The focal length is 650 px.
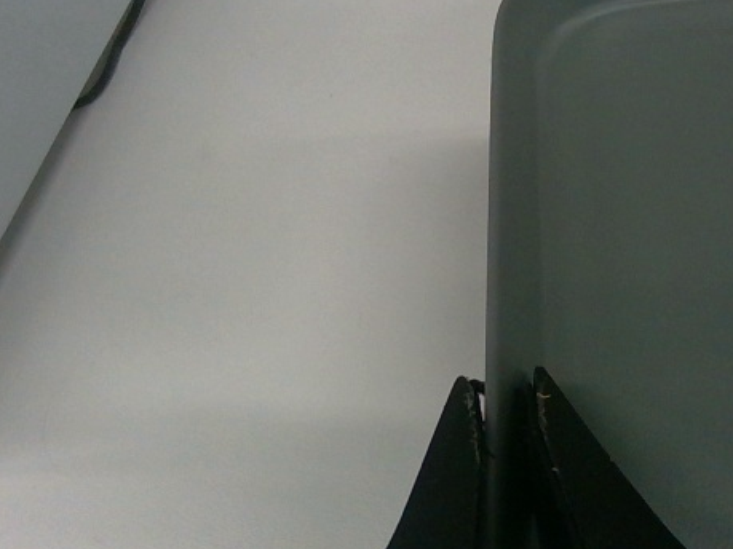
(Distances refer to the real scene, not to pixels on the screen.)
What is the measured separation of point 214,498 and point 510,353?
12.9 cm

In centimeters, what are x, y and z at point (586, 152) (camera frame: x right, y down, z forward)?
(4.6, -2.6, 12.9)

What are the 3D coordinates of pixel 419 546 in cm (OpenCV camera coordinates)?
(0.5, 2.8, 6.8)

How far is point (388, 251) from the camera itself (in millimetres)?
233

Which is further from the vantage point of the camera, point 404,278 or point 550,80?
point 404,278

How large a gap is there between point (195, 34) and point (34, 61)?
105mm

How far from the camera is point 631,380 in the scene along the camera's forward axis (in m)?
0.102

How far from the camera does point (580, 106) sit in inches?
5.30

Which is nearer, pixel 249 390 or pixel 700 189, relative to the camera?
pixel 700 189

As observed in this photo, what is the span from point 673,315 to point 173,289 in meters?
0.187

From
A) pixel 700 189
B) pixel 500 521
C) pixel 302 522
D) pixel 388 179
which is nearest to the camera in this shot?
pixel 500 521

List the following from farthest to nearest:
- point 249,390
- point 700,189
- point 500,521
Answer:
point 249,390
point 700,189
point 500,521

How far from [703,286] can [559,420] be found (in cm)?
4.8

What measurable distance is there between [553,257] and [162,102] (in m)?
0.249

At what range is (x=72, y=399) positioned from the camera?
0.753 feet

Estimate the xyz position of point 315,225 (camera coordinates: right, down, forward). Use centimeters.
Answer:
(-1.9, -1.9, 24.9)

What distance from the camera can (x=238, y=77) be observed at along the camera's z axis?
1.034 ft

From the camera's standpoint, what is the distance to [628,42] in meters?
0.138

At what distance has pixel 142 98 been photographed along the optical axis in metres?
0.320

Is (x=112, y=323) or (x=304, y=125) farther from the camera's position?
(x=304, y=125)

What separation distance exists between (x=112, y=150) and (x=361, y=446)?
189 mm

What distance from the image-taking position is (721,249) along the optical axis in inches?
4.42

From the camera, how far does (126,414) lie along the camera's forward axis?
0.221m
